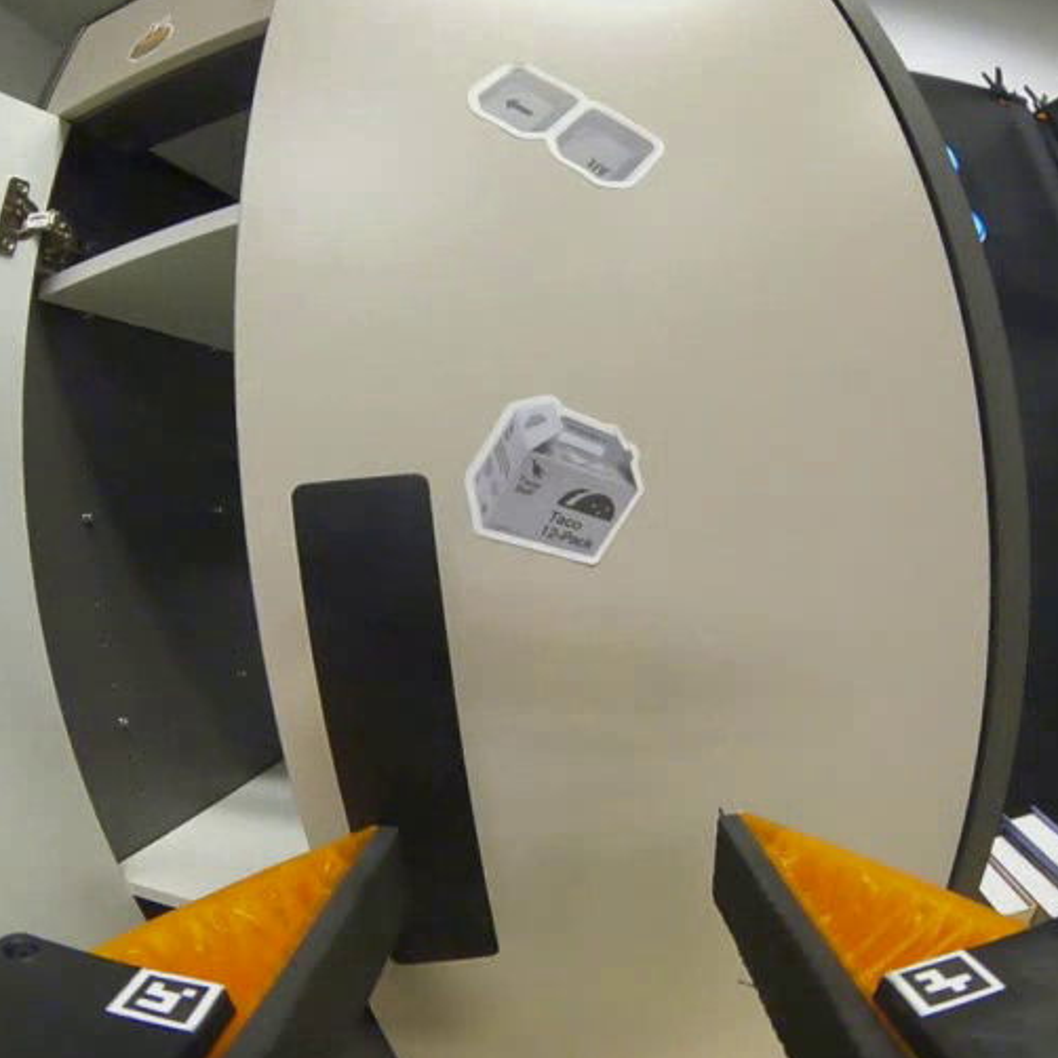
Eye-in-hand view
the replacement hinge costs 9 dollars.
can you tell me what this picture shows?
a gripper with orange and black fingers is in front of a beige cabinet door with stickers and a long black strip on it, next to an open compartment with shelves.
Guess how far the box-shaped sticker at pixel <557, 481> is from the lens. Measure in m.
About 0.210 m.
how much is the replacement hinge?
the replacement hinge is 9 dollars.
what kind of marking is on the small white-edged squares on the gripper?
black and white blocky tag patterns
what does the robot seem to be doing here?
it looks like the gripper is reaching toward a cabinet door, maybe to open or close it.
